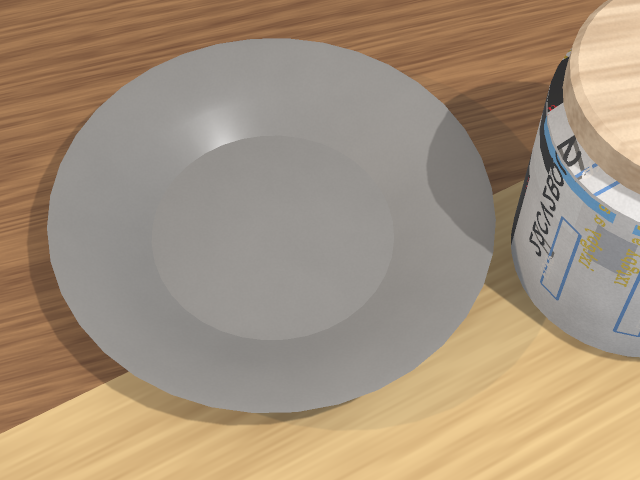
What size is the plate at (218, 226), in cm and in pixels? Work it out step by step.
True size ~ 14.7 cm
Edges: (47, 232), (495, 218)
Size in the image = sqrt((495 - 47)**2 + (232 - 218)**2) = 448 px
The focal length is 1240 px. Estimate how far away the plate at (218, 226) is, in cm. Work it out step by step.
Distance = focal length * true size / size in the image = 1240 * 14.7 / 448 = 40.7 cm
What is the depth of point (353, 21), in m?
0.483
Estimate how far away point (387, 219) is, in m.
0.429
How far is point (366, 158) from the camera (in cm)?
44.0
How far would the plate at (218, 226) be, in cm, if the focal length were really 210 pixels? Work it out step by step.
Distance = focal length * true size / size in the image = 210 * 14.7 / 448 = 6.9 cm
